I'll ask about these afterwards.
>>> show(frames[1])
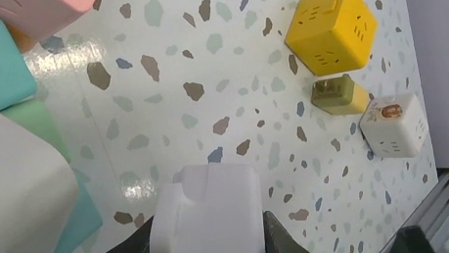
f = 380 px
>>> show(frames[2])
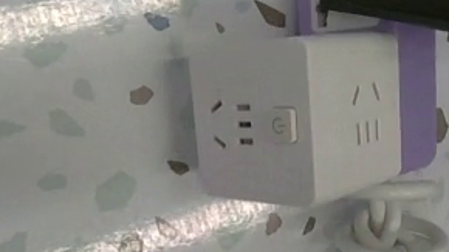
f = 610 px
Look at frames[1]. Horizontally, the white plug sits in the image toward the left.
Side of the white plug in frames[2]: right.
